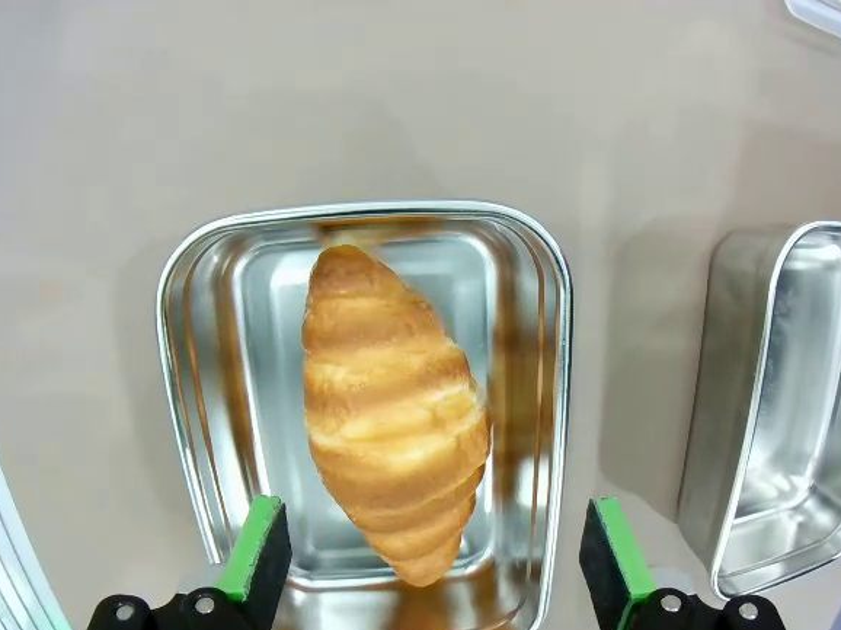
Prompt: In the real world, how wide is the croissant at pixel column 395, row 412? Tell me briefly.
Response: Around 6.5 cm across.

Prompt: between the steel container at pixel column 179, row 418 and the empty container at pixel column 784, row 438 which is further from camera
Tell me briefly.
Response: The empty container, by depth.

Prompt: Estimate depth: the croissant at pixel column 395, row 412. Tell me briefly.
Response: Roughly 17.5 cm from the viewpoint.

